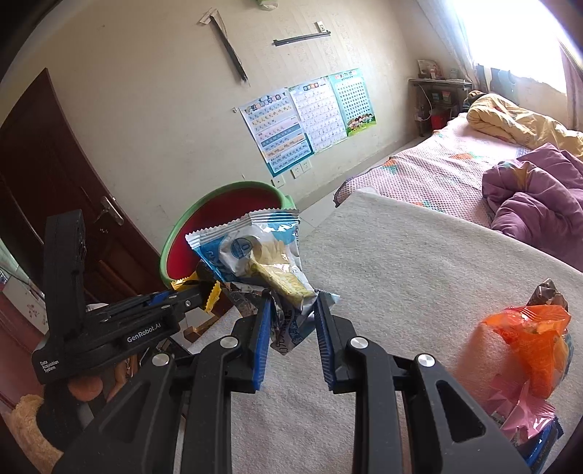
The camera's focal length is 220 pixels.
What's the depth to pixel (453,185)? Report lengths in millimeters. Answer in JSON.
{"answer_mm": 745}

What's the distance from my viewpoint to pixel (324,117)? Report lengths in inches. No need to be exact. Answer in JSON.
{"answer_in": 61}

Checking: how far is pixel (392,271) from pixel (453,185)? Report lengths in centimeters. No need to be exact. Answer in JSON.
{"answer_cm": 81}

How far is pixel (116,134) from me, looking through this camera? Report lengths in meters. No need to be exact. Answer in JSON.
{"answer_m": 0.90}

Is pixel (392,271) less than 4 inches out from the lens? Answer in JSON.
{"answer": false}

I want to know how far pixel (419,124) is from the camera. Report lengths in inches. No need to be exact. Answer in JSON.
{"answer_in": 79}

